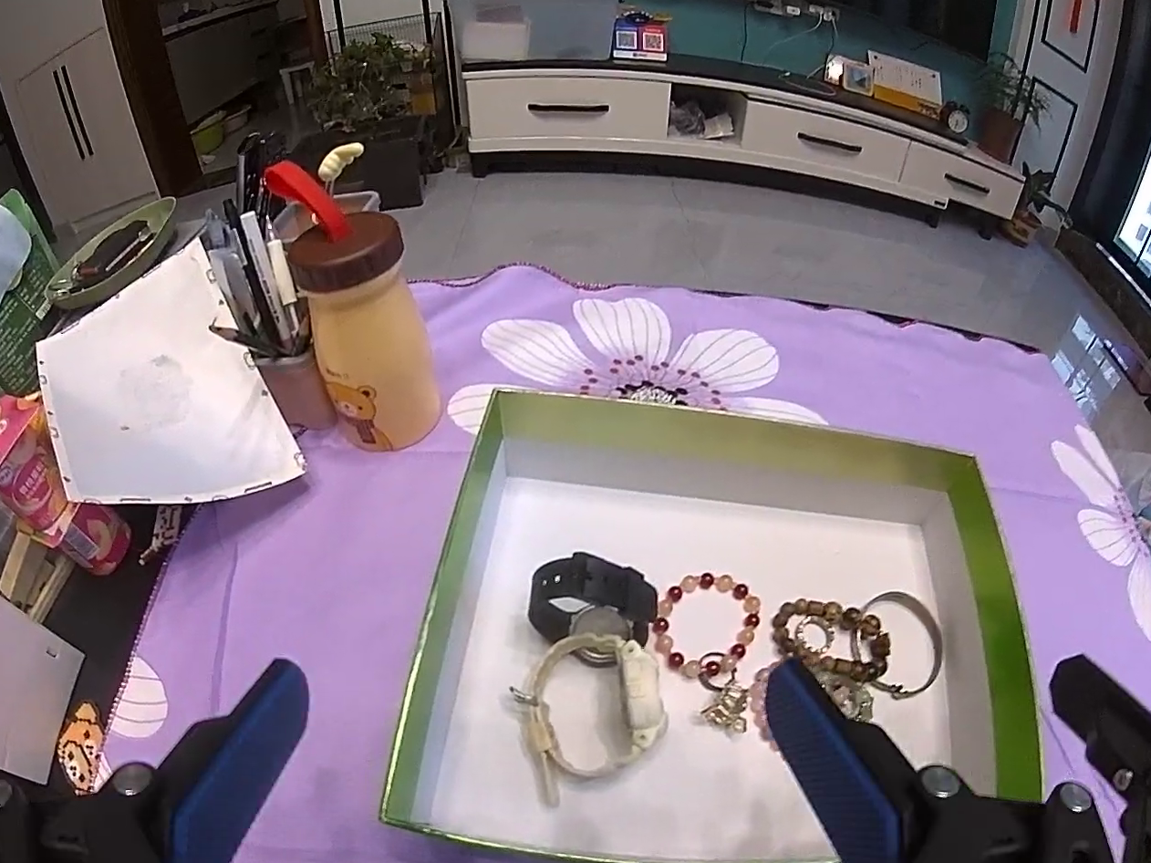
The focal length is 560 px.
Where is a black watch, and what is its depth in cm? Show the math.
Location: (617, 597)
Edges: (530, 597), (657, 599)
Span in pixels = √((657 − 530)² + (599 − 597)²) = 127 px
Real span ≈ 5.5 cm
Depth = focal length × real span ÷ span in pixels = 560 × 5.5 ÷ 127 = 24.3 cm
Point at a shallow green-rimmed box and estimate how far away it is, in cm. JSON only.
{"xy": [825, 514], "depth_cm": 31.0}
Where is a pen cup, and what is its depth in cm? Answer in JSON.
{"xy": [294, 382], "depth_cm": 32.4}
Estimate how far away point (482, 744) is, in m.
0.25
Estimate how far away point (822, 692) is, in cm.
9.2
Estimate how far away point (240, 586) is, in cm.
29.5
